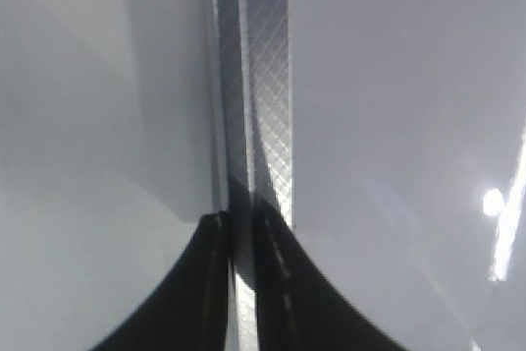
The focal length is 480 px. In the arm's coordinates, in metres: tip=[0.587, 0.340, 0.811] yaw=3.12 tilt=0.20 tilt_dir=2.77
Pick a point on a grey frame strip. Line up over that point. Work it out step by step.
Grey frame strip: at (259, 50)
Spot straight below the gripper: (237, 231)
Offset right in the picture ≈ 0.005 m
Offset up in the picture ≈ 0.049 m
Picture right, in the arm's axes = (cos(yaw), sin(yaw)) = (cos(3.12), sin(3.12)) = (-1.000, 0.022)
Picture up, in the arm's axes = (-sin(yaw), cos(yaw)) = (-0.022, -1.000)
Move = offset right × picture right + offset up × picture up = 0.005 × (-1.000, 0.022) + 0.049 × (-0.022, -1.000) = (-0.006, -0.049) m
Goal = tip + move = (0.587, 0.340) + (-0.006, -0.049) = (0.581, 0.291) m
Distance to move = √((-0.006)² + (-0.049)²) = 0.049 m
Lined up already (within 0.02 m)? 0.049 ≥ 0.02, so no
